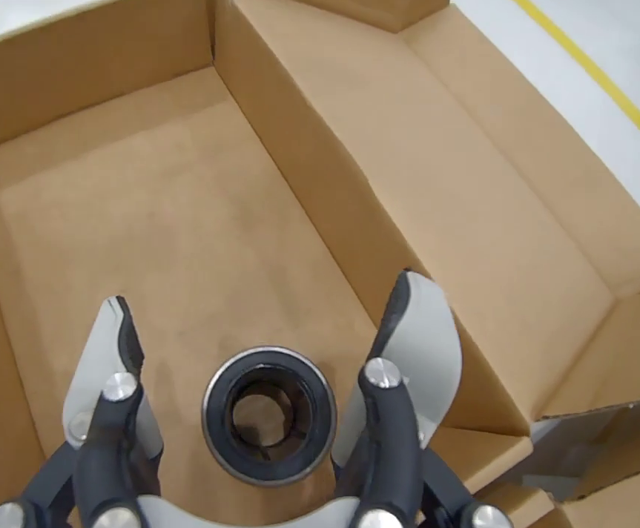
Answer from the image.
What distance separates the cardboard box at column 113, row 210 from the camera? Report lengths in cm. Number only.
22.1
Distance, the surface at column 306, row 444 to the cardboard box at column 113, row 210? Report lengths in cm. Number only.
19.3
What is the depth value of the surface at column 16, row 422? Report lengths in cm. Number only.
15.1
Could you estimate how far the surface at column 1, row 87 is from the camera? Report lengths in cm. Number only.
20.1
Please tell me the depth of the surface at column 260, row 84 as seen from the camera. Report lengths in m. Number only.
0.233
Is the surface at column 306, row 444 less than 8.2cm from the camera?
no
